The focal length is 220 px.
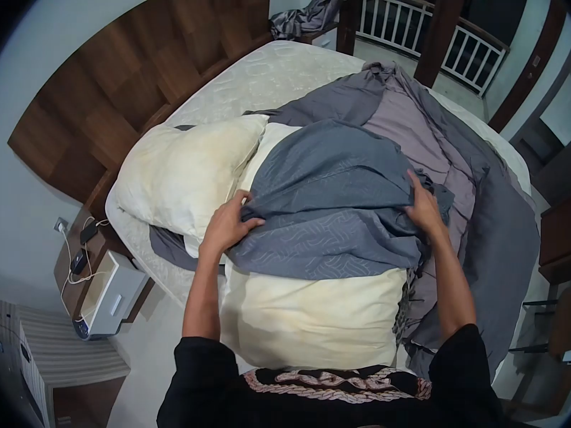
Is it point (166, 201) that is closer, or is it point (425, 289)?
point (425, 289)

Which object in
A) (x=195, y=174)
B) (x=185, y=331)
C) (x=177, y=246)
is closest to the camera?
(x=185, y=331)

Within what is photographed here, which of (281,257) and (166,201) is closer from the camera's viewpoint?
(281,257)

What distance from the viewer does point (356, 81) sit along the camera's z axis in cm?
88.8

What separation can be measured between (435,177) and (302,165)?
591 millimetres

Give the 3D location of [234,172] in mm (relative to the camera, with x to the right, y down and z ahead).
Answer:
(-139, -113, 583)

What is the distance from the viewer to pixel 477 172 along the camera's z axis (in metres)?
0.60

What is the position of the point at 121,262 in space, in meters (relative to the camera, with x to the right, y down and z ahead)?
(-0.861, 0.249, 0.898)

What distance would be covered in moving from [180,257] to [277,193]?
469mm

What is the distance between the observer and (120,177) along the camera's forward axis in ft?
2.35

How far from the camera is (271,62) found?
42.81 inches

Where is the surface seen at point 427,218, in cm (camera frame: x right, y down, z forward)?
(27.8, 0.9, 37.0)

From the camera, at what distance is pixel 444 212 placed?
0.55 metres

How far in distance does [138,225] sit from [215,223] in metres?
0.62

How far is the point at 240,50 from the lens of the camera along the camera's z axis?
111.7 centimetres

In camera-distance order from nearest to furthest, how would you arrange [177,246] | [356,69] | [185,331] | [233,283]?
[185,331] < [233,283] < [177,246] < [356,69]

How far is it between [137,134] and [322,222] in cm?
100.0

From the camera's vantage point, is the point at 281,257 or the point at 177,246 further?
the point at 177,246

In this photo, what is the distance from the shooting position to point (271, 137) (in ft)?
1.84

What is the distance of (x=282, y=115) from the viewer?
2.771ft

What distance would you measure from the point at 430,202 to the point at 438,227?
0.06m

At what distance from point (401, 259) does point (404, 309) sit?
21.5 cm

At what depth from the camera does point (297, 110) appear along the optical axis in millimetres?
843
